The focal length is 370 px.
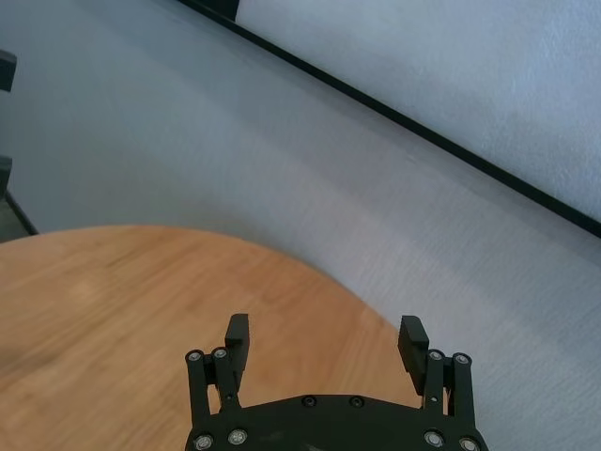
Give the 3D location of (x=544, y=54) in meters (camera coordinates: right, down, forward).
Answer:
(0.215, -0.152, 0.323)

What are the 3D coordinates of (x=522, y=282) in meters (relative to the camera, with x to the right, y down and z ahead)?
(0.237, 0.058, 0.393)

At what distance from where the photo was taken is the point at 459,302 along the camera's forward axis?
441 millimetres

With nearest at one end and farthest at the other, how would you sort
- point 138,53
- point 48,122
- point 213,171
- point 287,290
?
point 287,290
point 213,171
point 138,53
point 48,122

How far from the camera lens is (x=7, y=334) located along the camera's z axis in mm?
314

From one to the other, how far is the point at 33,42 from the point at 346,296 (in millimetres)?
1128

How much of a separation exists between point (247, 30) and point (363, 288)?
397mm

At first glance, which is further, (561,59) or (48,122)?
(48,122)

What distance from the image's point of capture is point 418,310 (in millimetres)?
477

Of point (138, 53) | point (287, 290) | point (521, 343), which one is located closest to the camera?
point (521, 343)

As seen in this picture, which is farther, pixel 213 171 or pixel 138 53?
pixel 138 53

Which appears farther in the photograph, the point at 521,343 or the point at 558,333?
the point at 521,343

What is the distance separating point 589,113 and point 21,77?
4.706 feet

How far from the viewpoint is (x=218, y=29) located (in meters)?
0.58

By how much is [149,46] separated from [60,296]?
53.7 cm

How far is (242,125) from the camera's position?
1.957 ft

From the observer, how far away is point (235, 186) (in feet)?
2.10

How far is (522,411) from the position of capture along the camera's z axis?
1.389 feet

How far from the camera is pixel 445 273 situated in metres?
0.44

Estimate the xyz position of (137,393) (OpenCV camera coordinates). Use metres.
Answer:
(-0.139, 0.141, 0.314)

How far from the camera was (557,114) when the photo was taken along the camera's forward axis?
32.7 centimetres

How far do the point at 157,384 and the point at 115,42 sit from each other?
2.416ft

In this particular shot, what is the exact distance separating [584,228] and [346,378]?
27.3 centimetres
